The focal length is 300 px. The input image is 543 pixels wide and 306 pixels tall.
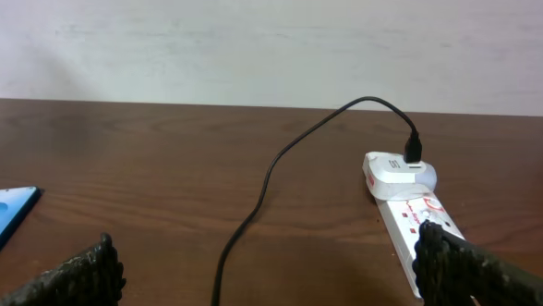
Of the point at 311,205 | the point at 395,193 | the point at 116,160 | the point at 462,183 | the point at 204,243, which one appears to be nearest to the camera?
the point at 204,243

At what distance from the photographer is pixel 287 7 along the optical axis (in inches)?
20.75

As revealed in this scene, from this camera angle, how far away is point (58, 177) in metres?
0.399

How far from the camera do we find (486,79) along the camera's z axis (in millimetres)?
578

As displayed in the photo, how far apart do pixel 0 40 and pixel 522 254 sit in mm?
895

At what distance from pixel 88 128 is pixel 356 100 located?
509 mm

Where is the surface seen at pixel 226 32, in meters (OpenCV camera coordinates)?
(-0.083, -0.222, 0.550)

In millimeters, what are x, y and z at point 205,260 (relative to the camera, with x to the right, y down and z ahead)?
(-65, 105, 292)

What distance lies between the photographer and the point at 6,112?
57.8cm

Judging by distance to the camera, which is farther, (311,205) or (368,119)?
(368,119)

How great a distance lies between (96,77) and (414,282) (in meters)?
0.648

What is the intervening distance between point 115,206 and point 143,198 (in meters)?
0.033

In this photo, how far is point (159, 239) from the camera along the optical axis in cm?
31.2

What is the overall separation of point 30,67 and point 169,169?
0.442 meters

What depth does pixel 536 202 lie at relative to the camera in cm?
38.2

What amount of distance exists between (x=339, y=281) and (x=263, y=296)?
2.80 inches

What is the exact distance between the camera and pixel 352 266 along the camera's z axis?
0.291 metres

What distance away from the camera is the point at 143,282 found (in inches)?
10.57

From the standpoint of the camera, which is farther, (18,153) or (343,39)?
(343,39)

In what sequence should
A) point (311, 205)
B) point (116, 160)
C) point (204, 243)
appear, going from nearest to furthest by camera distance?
point (204, 243) < point (311, 205) < point (116, 160)

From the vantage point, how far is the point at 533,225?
0.348m

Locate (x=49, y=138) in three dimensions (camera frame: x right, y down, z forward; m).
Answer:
(-0.378, -0.025, 0.491)
